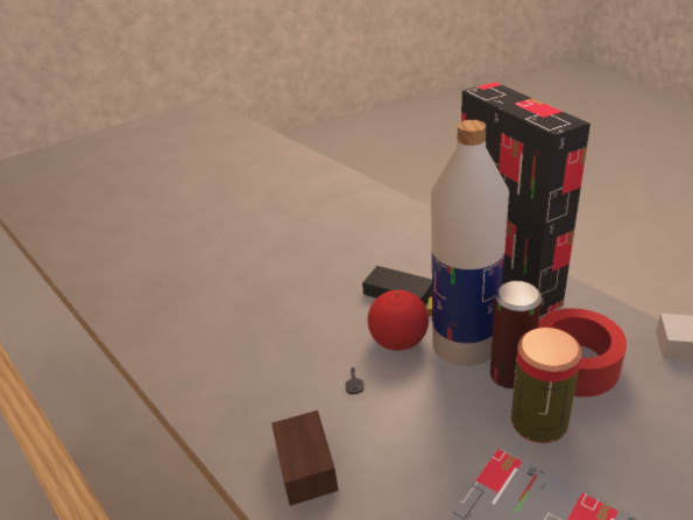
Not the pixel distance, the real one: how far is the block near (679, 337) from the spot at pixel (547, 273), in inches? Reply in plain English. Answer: They're about 7.2 inches apart.
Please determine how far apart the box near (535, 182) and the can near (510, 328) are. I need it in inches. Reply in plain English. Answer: Around 7.4 inches, point to point.
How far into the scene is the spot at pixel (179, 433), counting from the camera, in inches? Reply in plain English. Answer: 29.5 inches or so.
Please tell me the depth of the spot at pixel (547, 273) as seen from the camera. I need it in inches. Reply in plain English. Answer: The depth is 32.0 inches.
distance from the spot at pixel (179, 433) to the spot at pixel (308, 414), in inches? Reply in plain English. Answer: About 6.4 inches, straight-line.
